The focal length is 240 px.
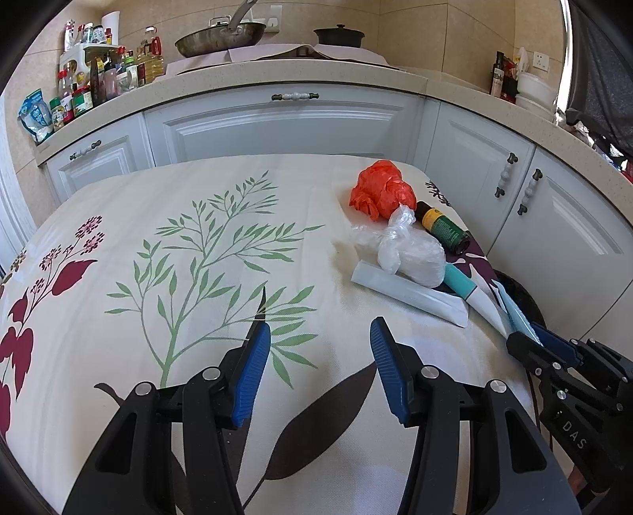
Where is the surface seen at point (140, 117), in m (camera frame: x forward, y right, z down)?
(0.382, -0.435, -0.358)

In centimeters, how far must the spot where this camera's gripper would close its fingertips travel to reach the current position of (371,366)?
3.9

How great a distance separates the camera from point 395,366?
3.11 inches

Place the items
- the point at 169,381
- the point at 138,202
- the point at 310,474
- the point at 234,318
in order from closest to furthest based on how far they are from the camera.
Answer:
the point at 310,474
the point at 169,381
the point at 234,318
the point at 138,202

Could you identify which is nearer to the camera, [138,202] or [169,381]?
[169,381]

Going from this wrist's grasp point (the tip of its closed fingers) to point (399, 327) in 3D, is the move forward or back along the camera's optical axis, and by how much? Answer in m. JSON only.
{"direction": "forward", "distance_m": 0.020}

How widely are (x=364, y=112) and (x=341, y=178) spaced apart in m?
0.428

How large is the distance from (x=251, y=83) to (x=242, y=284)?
0.523 meters

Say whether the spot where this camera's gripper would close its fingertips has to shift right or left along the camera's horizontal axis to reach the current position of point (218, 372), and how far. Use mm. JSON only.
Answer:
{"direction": "left", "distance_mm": 36}

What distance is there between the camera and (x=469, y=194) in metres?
0.545

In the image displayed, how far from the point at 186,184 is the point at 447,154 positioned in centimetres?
66.4

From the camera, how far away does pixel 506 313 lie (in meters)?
0.146

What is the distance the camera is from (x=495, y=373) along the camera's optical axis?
0.122 meters

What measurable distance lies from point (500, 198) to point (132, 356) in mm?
688

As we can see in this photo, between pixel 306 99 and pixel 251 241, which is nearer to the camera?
pixel 251 241

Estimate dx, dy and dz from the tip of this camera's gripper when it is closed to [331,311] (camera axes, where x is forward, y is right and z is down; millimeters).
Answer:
(28, 8, -5)

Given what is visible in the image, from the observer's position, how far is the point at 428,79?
506mm

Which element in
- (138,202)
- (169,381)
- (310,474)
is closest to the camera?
(310,474)

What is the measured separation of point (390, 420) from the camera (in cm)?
10.8

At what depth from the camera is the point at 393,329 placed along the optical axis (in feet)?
0.492

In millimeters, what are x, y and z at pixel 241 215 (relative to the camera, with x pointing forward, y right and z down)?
(233, -80, -50)

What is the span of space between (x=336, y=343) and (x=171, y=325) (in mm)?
113

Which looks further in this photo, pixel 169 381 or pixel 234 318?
pixel 234 318

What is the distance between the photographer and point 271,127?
539 millimetres

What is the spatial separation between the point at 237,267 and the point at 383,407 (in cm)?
14.3

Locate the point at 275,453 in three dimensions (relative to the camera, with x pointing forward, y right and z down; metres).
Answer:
(0.094, -0.022, 0.094)

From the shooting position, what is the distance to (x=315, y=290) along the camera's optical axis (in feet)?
0.560
